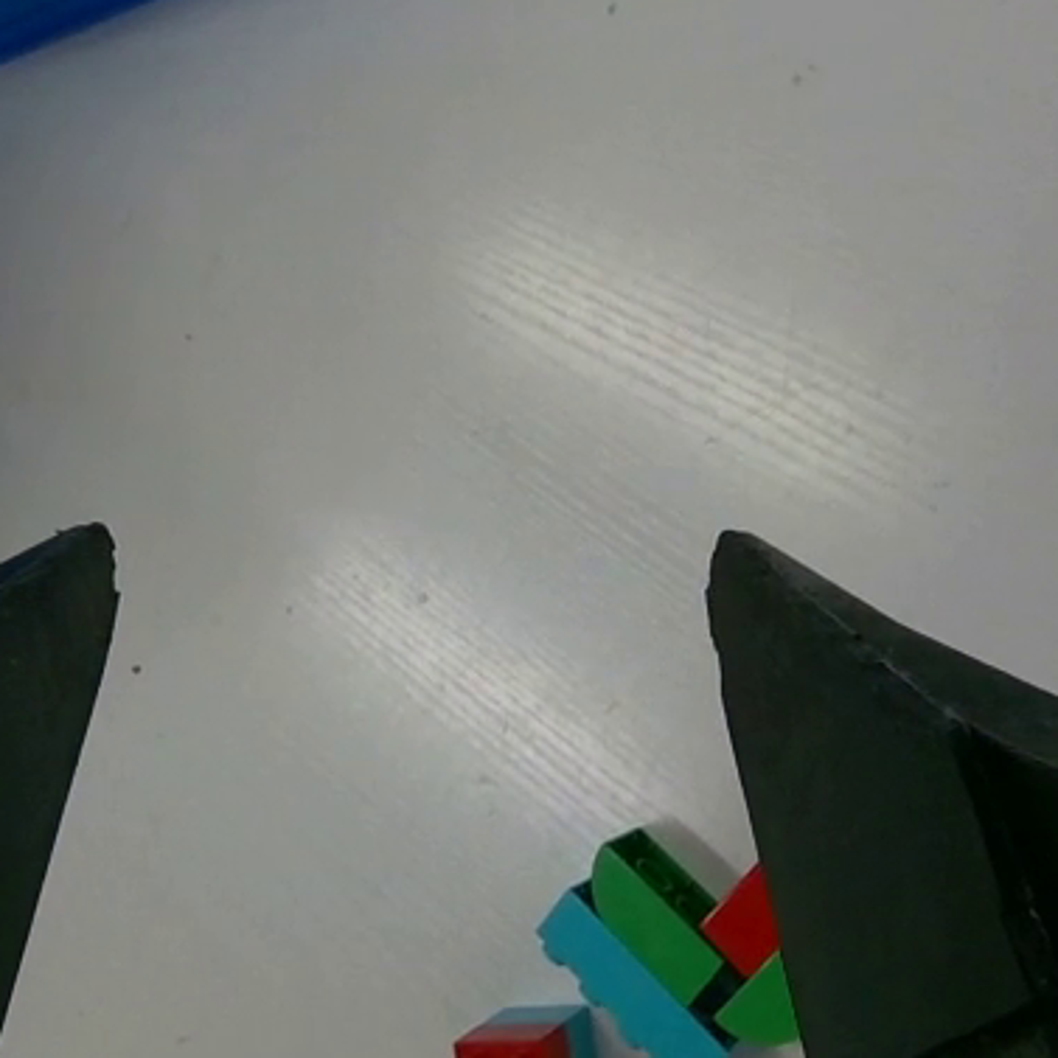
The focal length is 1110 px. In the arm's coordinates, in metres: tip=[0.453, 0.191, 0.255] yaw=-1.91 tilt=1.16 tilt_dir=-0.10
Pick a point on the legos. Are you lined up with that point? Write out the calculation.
Legos: pixel (649, 963)
Going straight down, the gripper lands at: (801, 617)
Gap right in the picture ≈ -0.045 m
Gap up in the picture ≈ -0.102 m
Picture right, in the arm's axes = (cos(yaw), sin(yaw)) = (cos(-1.91), sin(-1.91)) = (-0.333, -0.943)
Picture up, in the arm's axes = (-sin(yaw), cos(yaw)) = (0.943, -0.333)
Move = gap right × picture right + gap up × picture up = -0.045 × (-0.333, -0.943) + (-0.102) × (0.943, -0.333) = (-0.081, 0.076) m
Target = tip + move = (0.453, 0.191) + (-0.081, 0.076) = (0.372, 0.267) m
Length of the move = √((-0.081)² + 0.076²) = 0.111 m
Lined up (within 0.02 m)? 0.111 ≥ 0.02, so no
